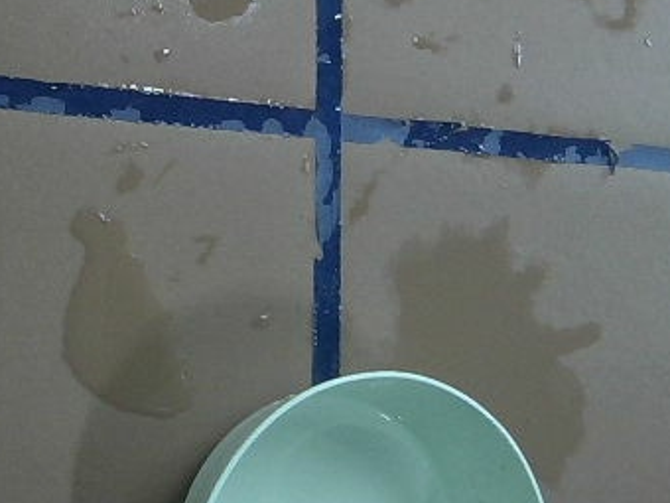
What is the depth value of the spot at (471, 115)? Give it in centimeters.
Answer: Somewhere near 34.6 cm.
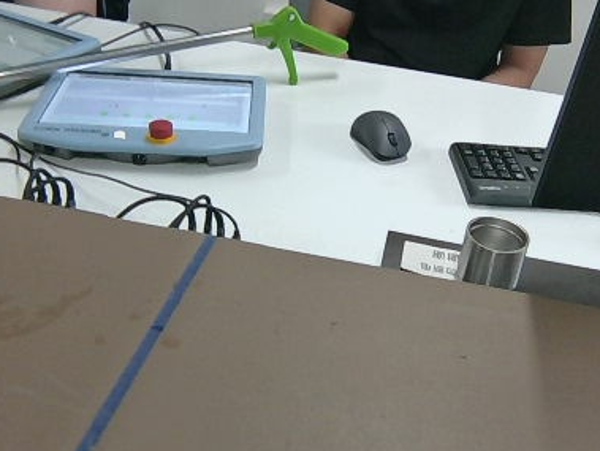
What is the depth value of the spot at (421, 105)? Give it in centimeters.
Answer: Somewhere near 113.5 cm.
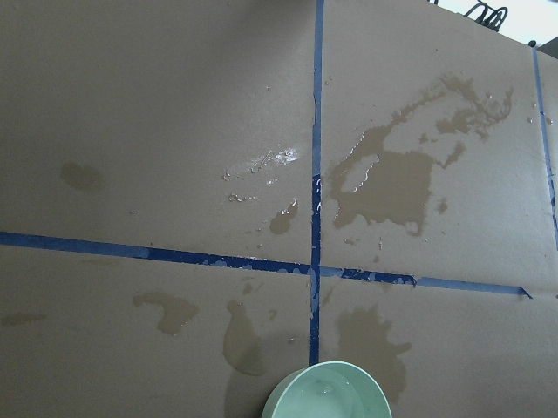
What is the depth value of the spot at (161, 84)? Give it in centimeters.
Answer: Somewhere near 38.3 cm.
